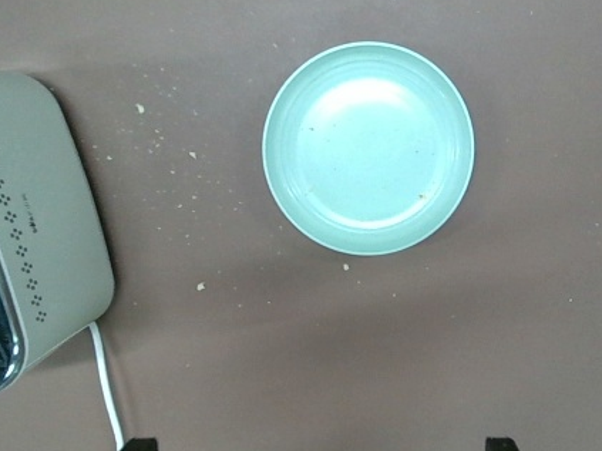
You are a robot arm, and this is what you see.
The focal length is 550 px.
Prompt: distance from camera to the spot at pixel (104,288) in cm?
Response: around 55.5 centimetres

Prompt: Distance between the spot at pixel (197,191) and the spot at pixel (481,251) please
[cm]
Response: around 29.3 centimetres

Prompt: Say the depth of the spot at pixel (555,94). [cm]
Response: around 51.1 centimetres

